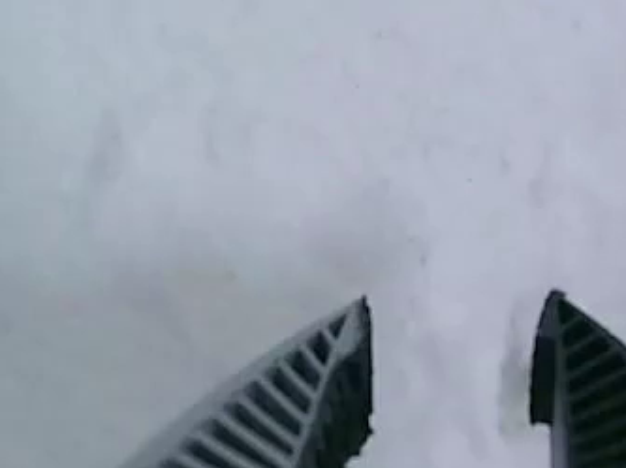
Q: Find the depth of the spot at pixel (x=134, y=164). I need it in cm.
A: Approx. 16.7 centimetres
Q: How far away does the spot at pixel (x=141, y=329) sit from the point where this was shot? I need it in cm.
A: Approx. 16.1 centimetres
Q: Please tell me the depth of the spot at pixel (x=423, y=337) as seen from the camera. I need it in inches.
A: Approx. 6.1 inches
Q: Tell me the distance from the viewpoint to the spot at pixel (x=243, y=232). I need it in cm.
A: Approx. 16.2 centimetres
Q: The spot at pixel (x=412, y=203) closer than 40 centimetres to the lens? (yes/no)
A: Yes
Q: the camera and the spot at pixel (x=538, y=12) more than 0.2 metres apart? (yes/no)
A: No
